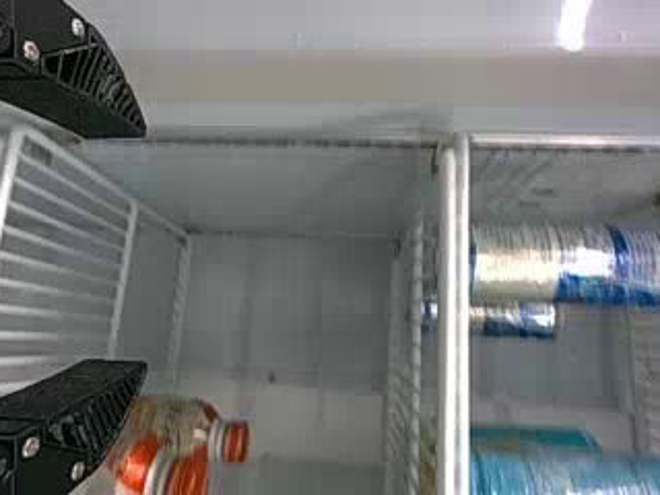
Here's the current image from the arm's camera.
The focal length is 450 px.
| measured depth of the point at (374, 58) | 22.4cm |
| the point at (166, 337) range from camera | 57.5cm |
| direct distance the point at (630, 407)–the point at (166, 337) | 56.8cm |
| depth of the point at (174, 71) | 23.1cm |
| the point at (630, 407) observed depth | 53.7cm |
